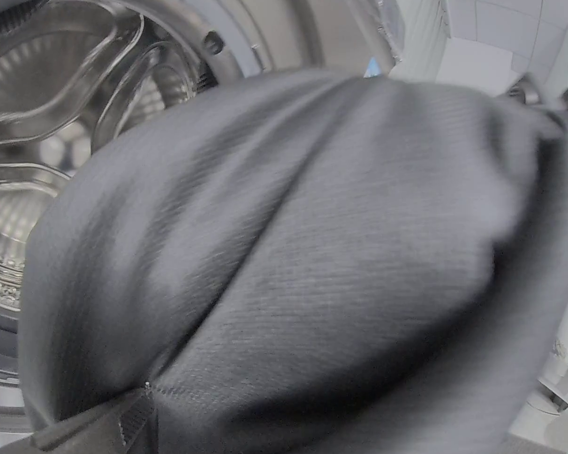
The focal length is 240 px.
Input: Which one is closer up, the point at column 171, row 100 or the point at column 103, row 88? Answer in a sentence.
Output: In the depth comparison of the point at column 171, row 100 and the point at column 103, row 88, the closer one is the point at column 103, row 88.
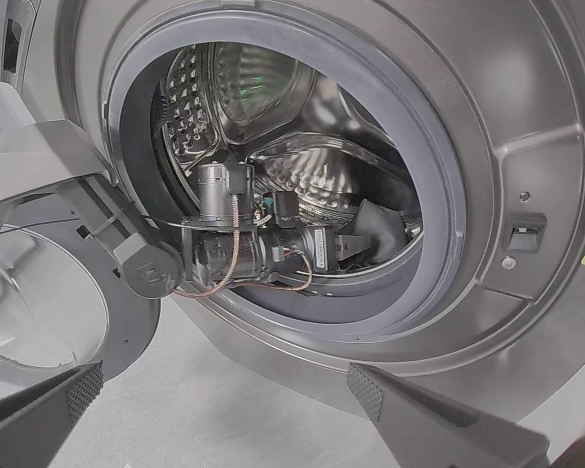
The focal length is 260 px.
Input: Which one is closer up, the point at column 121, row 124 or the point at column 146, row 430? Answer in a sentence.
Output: In the depth comparison of the point at column 121, row 124 and the point at column 146, row 430, the closer one is the point at column 121, row 124.
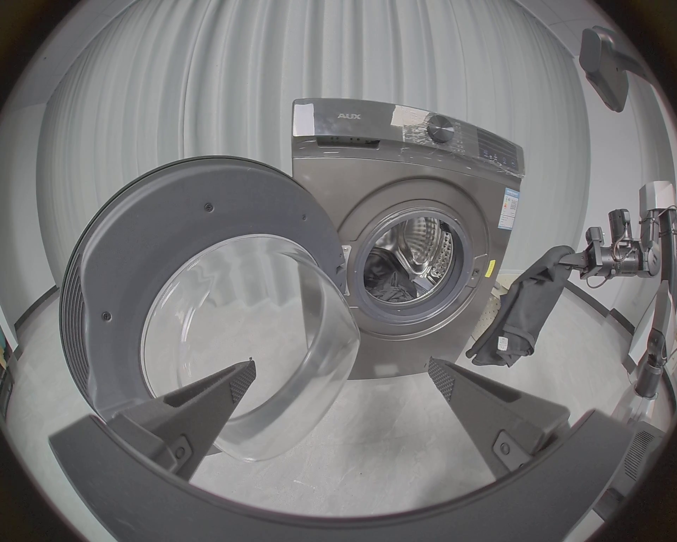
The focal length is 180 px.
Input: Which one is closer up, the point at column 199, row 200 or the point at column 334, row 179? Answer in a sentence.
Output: In the depth comparison of the point at column 199, row 200 and the point at column 334, row 179, the closer one is the point at column 199, row 200.
